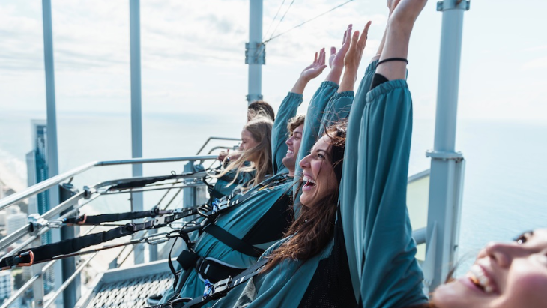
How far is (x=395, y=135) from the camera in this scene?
67cm

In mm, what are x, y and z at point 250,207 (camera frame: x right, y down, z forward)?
(-80, 189, 1405)

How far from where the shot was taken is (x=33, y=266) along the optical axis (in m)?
1.55

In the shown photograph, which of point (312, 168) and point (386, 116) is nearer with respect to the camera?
point (386, 116)

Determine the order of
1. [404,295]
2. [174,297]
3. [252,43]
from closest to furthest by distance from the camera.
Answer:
1. [404,295]
2. [174,297]
3. [252,43]

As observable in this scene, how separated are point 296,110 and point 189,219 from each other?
1182 millimetres

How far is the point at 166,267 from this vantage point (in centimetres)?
244

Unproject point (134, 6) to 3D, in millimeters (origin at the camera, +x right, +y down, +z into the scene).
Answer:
(-1309, -1390, 3773)

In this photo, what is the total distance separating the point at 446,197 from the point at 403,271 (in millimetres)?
1521

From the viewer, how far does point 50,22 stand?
3.69 metres

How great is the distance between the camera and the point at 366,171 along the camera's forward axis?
0.70m

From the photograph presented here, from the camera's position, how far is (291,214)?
1.33 metres

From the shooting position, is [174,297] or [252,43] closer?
[174,297]

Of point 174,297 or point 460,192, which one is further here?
point 460,192

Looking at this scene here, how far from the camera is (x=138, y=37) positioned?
3.84 metres

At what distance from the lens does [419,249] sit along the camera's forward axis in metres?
3.02

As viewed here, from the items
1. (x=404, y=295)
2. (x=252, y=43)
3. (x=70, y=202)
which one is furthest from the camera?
(x=252, y=43)

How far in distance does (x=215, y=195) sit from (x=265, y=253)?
1.31 m

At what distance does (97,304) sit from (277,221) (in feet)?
3.97

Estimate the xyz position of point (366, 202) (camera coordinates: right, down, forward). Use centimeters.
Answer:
(16, 8, 69)

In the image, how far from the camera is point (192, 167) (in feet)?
8.73

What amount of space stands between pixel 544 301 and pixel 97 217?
5.60ft

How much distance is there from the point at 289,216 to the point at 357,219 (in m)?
0.66
